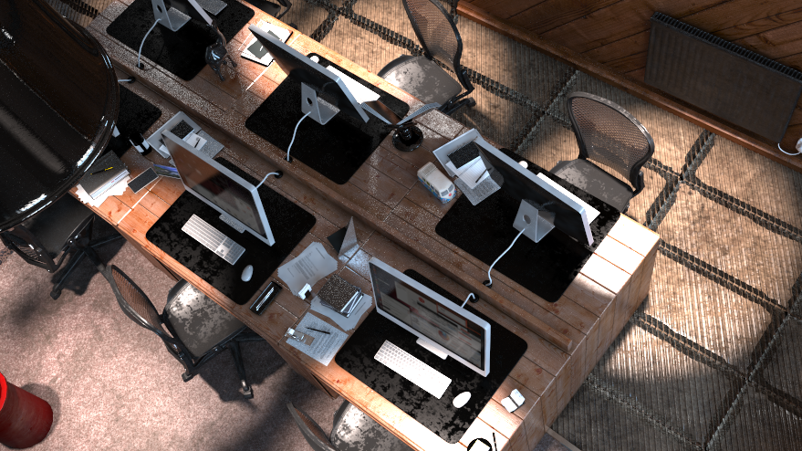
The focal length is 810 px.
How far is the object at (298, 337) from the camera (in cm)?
447.2
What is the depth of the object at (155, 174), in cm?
499.3
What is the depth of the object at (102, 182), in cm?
504.0
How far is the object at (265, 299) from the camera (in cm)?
460.5
